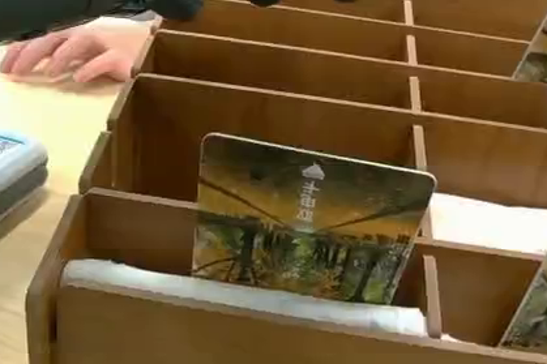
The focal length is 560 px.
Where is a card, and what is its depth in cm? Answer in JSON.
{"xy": [308, 214], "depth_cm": 12.7}
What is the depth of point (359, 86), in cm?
20.6
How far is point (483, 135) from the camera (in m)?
0.184
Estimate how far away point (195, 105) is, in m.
0.189
